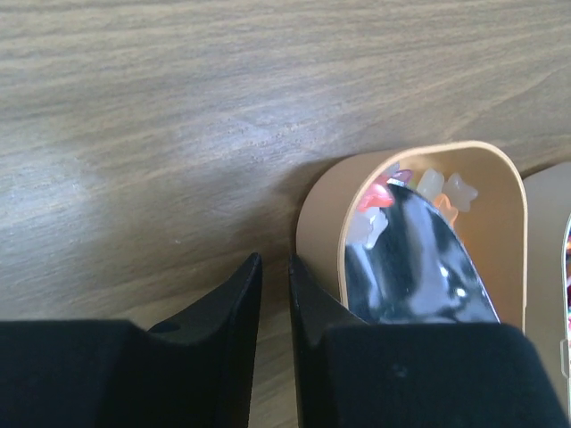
Report the depth value at the wooden tabletop @ <178, 134>.
13.3 cm.
Report the depth value at the surface at <347, 137>.
16.4 cm.
Report the depth value at the surface at <19, 289>.
11.8 cm.
Report the depth value at the surface at <249, 97>.
14.2 cm.
Report the depth value at the surface at <193, 78>.
13.3 cm.
Report the depth value at the surface at <200, 152>.
13.7 cm.
